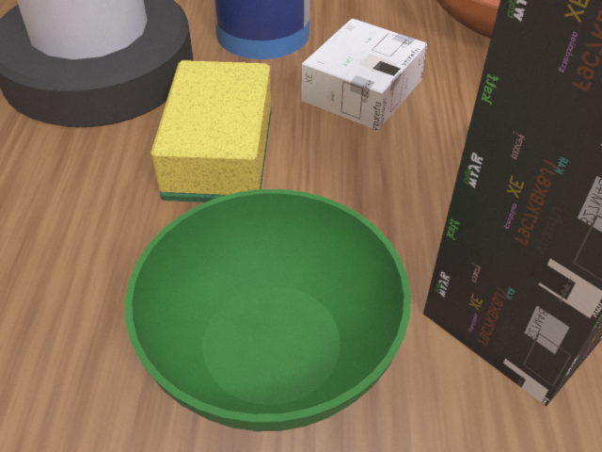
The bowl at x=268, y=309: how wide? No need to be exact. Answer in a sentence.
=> Width-wise, the bowl at x=268, y=309 comes in at 12 centimeters.
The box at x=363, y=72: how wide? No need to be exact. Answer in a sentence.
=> Width-wise, the box at x=363, y=72 comes in at 7 centimeters.
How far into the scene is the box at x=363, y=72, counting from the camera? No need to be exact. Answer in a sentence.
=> The box at x=363, y=72 appears at a camera distance of 41 centimeters.
